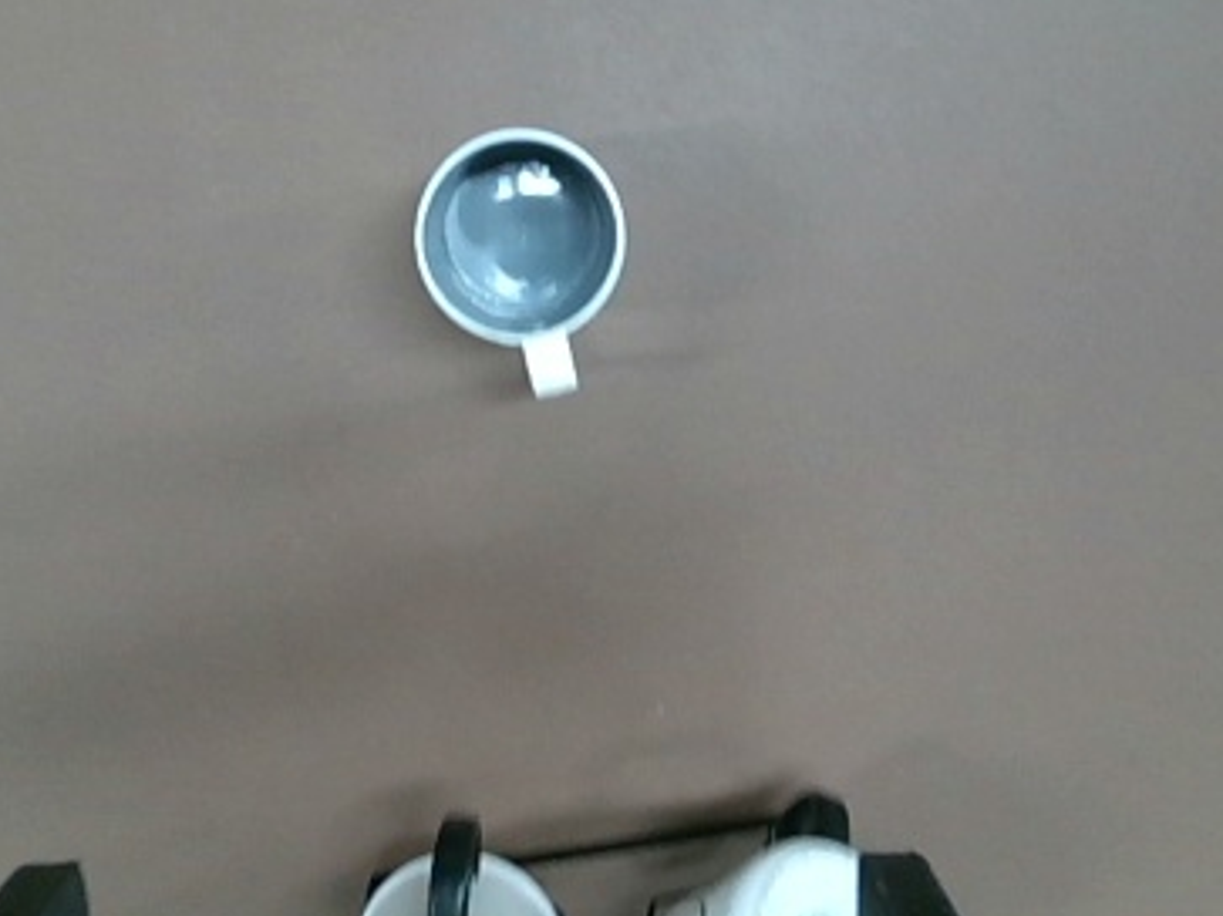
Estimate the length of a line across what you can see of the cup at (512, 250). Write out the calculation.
True size ≈ 8.7 cm
Opposite edges: (418, 214), (610, 289)
Size in the image = √((610 − 418)² + (289 − 214)²) = 206 px
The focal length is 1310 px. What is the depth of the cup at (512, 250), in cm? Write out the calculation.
Distance from the camera = focal length × true size / size in the image = 1310 × 8.7 / 206 = 55.3 cm
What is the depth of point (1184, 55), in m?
0.59
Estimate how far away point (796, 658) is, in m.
0.64
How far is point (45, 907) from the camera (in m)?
0.14
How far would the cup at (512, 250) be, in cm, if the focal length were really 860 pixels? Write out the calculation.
Distance from the camera = focal length × true size / size in the image = 860 × 8.7 / 206 = 36.3 cm
